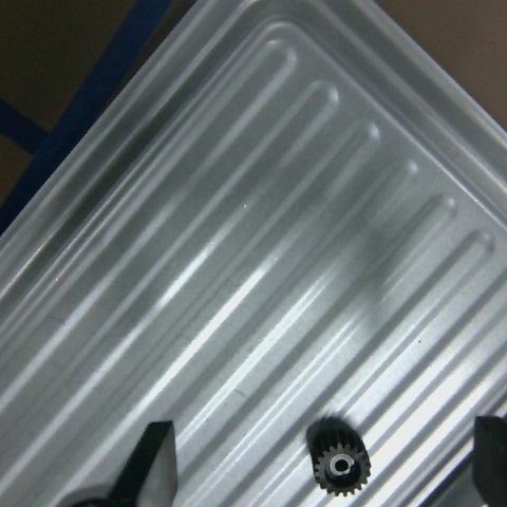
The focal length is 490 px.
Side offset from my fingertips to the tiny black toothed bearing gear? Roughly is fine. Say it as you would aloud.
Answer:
Nine millimetres to the right
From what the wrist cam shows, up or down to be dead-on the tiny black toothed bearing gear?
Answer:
Down
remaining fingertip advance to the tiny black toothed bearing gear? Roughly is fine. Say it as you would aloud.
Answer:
Twenty-three millimetres
